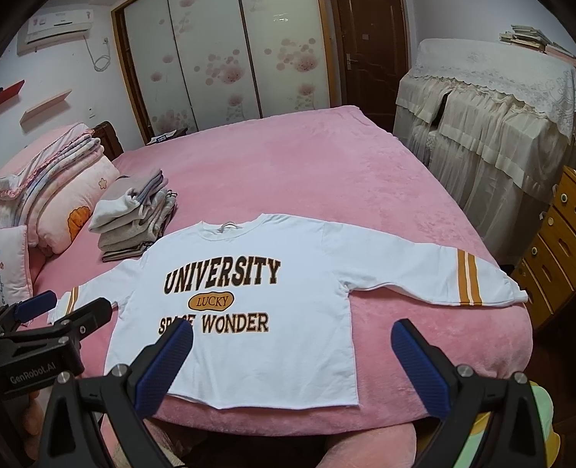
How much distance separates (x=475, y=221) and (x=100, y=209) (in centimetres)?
156.4

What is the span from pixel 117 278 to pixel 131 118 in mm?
2344

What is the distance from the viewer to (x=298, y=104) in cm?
205.9

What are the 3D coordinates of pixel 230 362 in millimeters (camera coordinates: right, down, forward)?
(-93, 202, 324)

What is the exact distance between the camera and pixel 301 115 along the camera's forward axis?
56.07 inches

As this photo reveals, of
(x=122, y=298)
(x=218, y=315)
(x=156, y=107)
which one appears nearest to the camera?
(x=218, y=315)

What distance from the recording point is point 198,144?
131.0 centimetres

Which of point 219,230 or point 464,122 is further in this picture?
point 464,122

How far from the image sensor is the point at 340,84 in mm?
2367

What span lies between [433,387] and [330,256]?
15.40 inches

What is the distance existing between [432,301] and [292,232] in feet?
1.078

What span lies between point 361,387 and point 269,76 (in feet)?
7.745

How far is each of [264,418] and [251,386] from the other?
5.6 centimetres

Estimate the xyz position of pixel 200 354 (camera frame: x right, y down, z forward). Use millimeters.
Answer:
(-149, 200, 337)

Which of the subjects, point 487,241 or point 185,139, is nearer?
point 487,241

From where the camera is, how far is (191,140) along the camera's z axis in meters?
1.461

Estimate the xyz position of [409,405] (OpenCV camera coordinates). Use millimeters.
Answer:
(179, 249, 241)

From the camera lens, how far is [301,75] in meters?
1.859

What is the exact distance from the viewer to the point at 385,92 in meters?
2.376

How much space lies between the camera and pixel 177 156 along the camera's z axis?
4.048 ft

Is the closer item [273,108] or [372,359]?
[372,359]

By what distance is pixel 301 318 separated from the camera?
1.207 feet

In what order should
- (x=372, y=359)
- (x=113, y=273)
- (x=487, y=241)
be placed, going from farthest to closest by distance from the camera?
1. (x=487, y=241)
2. (x=113, y=273)
3. (x=372, y=359)
